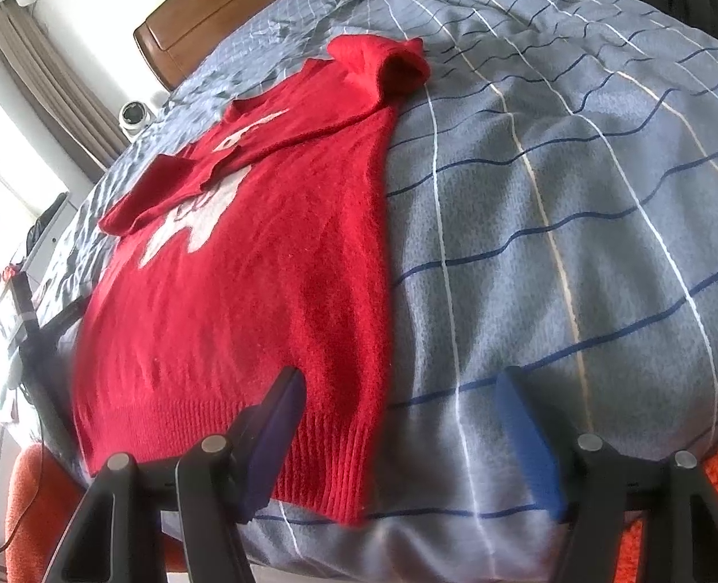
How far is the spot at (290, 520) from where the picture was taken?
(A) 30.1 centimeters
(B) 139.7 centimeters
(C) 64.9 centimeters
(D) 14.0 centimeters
(D)
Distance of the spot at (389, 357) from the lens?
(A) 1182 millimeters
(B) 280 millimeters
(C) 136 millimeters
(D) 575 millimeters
(C)
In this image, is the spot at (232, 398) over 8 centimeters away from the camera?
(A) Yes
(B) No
(A)
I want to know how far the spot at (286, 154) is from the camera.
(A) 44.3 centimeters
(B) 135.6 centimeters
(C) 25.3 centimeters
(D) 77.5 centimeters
(C)
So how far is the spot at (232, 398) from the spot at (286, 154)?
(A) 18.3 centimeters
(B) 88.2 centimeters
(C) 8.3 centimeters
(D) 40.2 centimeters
(A)
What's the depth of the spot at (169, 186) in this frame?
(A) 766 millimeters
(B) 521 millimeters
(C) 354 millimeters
(C)
